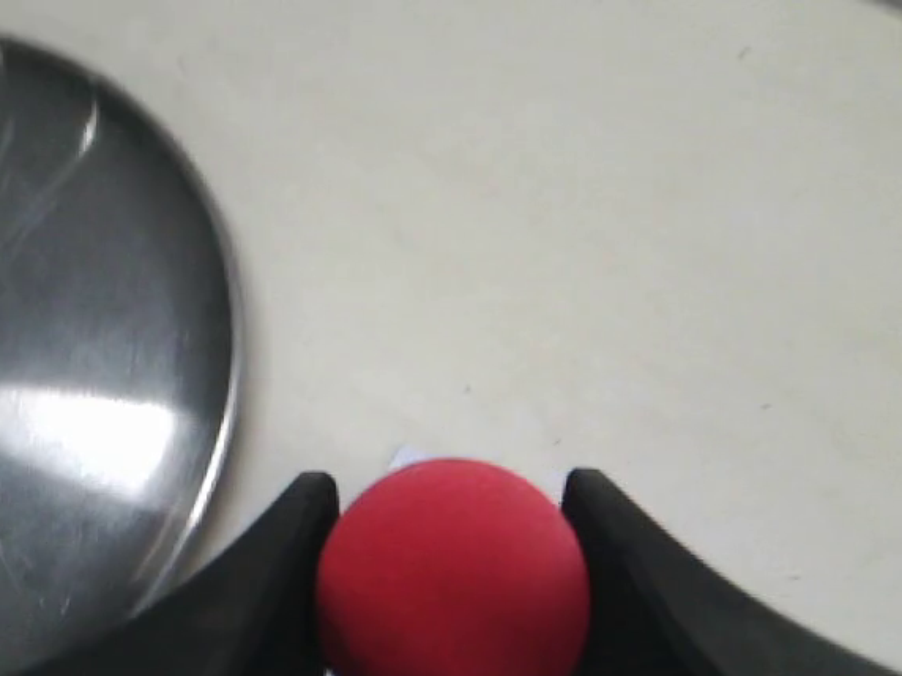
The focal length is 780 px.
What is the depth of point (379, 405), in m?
0.27
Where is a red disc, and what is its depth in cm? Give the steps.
Position in the image: (454, 590)
Edge pixels: (317, 601), (588, 601)
Span in the image = 588 − 317 = 271 px
Actual span ≈ 3.4 cm
Distance from the camera = focal length × actual span ÷ span in the image = 780 × 3.4 ÷ 271 = 9.8 cm
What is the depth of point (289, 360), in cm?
27.2
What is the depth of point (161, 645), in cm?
6.9
